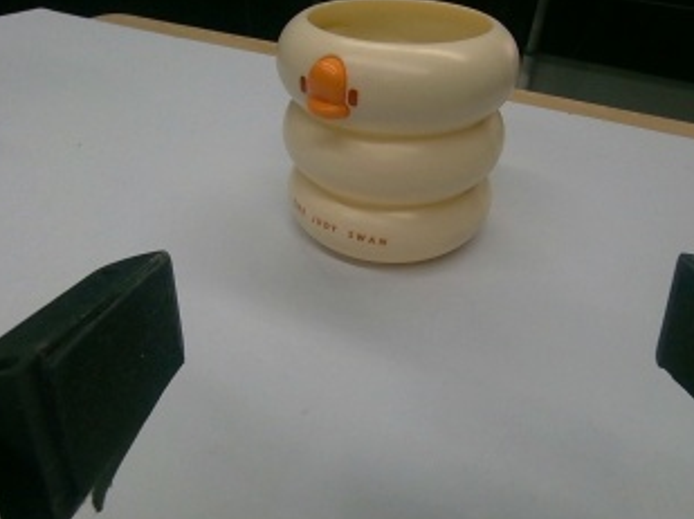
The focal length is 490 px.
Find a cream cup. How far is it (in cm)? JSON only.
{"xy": [398, 66], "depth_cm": 17.1}
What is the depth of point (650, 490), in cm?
15.1
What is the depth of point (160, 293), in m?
0.078
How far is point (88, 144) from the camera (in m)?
0.316
